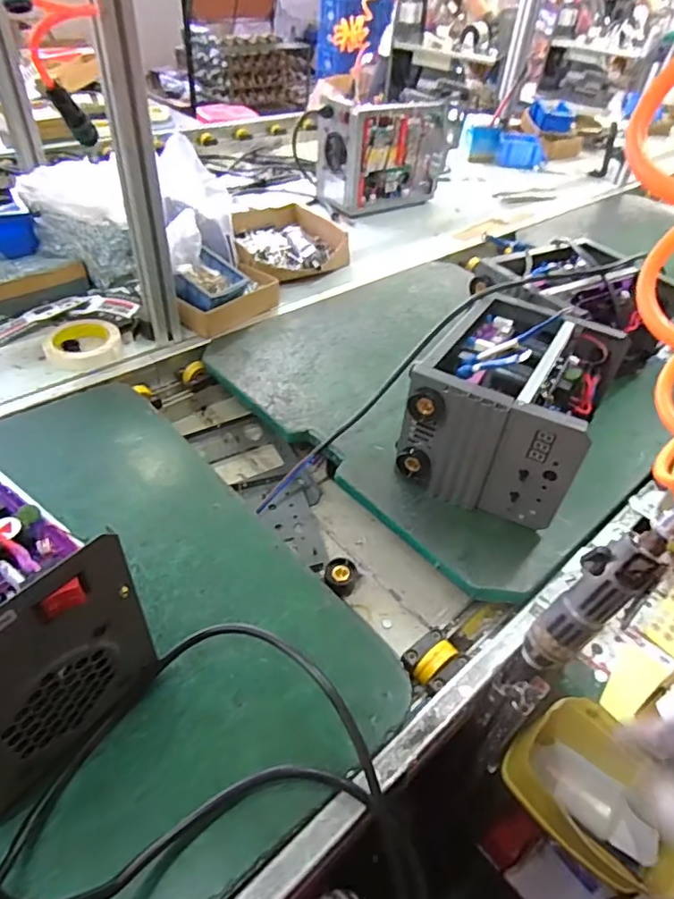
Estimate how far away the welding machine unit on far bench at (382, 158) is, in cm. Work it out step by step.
Edge pixels: (317, 158), (446, 158)
True size ≈ 30.6 cm
Apparent size = 446 − 317 = 129 px
Focal length ≈ 540 px
Depth = focal length × true size ÷ apparent size = 540 × 30.6 ÷ 129 = 128.1 cm
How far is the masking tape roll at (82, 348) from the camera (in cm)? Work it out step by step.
Edge pixels: (43, 352), (122, 339)
True size ≈ 11.8 cm
Apparent size = √((122 − 43)² + (352 − 339)²) = 80 px
Depth = focal length × true size ÷ apparent size = 540 × 11.8 ÷ 80 = 79.7 cm
